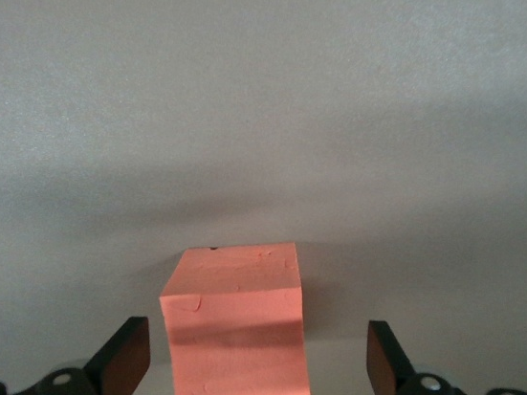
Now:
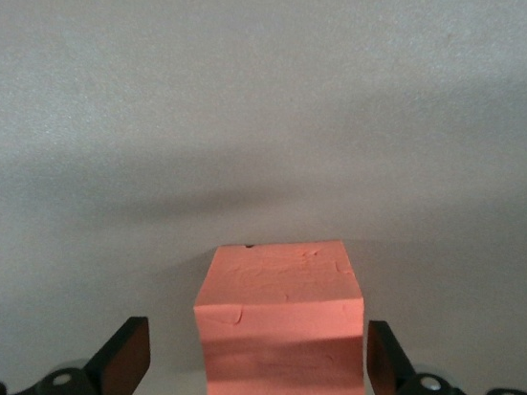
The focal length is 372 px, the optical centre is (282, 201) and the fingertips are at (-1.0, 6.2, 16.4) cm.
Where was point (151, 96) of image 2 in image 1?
[125, 118]
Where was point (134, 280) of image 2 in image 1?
[111, 281]
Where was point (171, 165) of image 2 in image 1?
[144, 178]
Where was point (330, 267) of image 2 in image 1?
[279, 264]
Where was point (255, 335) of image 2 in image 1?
[212, 320]
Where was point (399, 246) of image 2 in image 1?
[343, 246]
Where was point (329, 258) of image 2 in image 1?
[280, 257]
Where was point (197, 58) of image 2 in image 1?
[165, 86]
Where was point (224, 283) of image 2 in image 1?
[187, 278]
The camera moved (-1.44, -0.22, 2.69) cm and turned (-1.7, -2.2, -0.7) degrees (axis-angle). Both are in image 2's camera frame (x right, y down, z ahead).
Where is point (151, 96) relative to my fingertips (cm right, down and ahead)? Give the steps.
Match in image 1: (125, 118)
Lens distortion: small
Corrected for the turn = (125, 118) rotated by (1.7, 2.2, 0.7) degrees = (142, 106)
Shift in y = 106 - 96 = 10 px
Pixels from centre = 106 - 201 = -95 px
Depth = (focal length · move down - pixels from centre · move ahead) / shift = (372 · (-0.22) - (-95) · 2.69) / 10 = (-81.84 - (-255.55)) / 10 = 173.71 / 10 = 17.4 cm
Right of the camera = (x - centre x) · depth / focal length = (151 - 282) · 17.4 / 372 = -6.1 cm
Down from the camera = (y - centre y) · depth / focal length = (96 - 201) · 17.4 / 372 = -4.9 cm
From the fingertips = (right, down, depth) - fingertips = (-6.1, -4.9, 17.4) - (-1.0, 6.2, 16.4) = (-5.1, -11.1, 1.0) cm
Between the fingers? no
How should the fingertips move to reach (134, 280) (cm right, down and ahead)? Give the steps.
Match in image 1: (111, 281)
Lens distortion: small
Corrected for the turn = (111, 281) rotated by (1.7, 2.2, 0.7) degrees = (128, 266)
Shift in y = 266 - 280 = -14 px
Pixels from centre = 266 - 201 = 65 px
Depth = (focal length · move down - pixels from centre · move ahead) / shift = (372 · (-0.22) - 65 · 2.69) / (-14) = (-81.84 - 174.85) / (-14) = -256.69 / (-14) = 18.3 cm
Right of the camera = (x - centre x) · depth / focal length = (134 - 282) · 18.3 / 372 = -7.3 cm
Down from the camera = (y - centre y) · depth / focal length = (280 - 201) · 18.3 / 372 = 3.9 cm
From the fingertips = (right, down, depth) - fingertips = (-7.3, 3.9, 18.3) - (-1.0, 6.2, 16.4) = (-6.3, -2.3, 1.9) cm
Between the fingers? no
